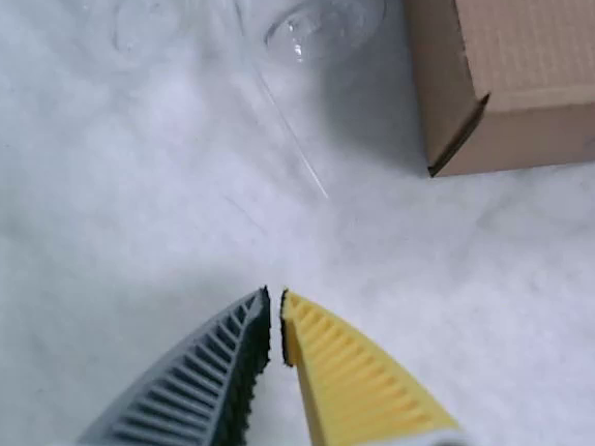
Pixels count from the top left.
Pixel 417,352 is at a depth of 15 centimeters.
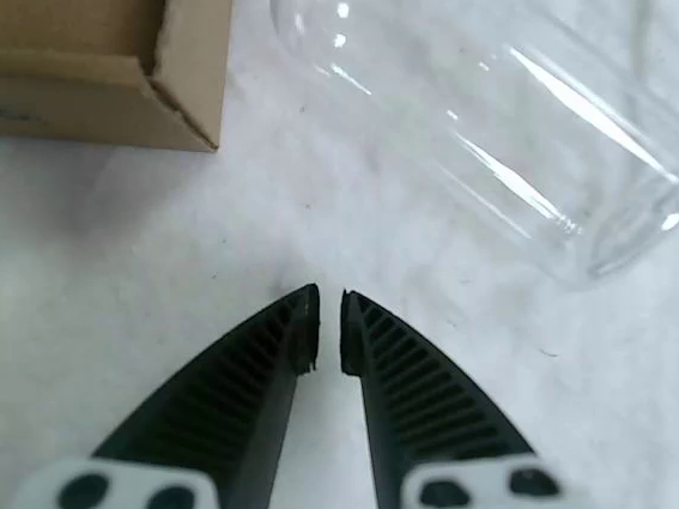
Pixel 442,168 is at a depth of 16 centimeters.
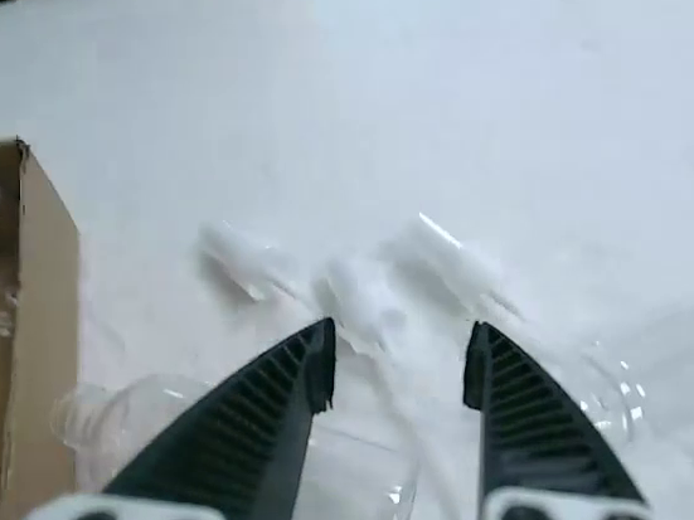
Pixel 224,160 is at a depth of 28 centimeters.
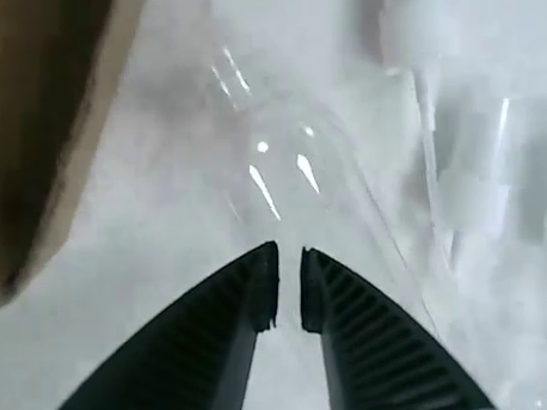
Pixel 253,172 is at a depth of 18 centimeters.
